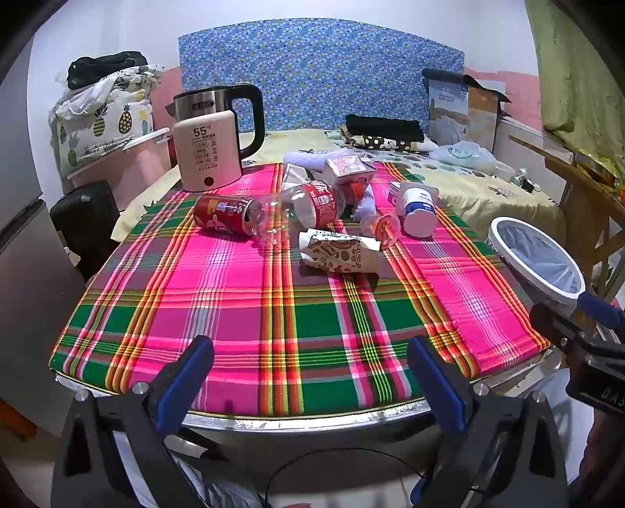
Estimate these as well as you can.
Question: Which of the image's two halves, left or right, should you print if you want the white jar out of the print?
Answer: left

Question: Would the white jar be in the half of this photo touching the neighbouring image if the neighbour went on the left?
Answer: no

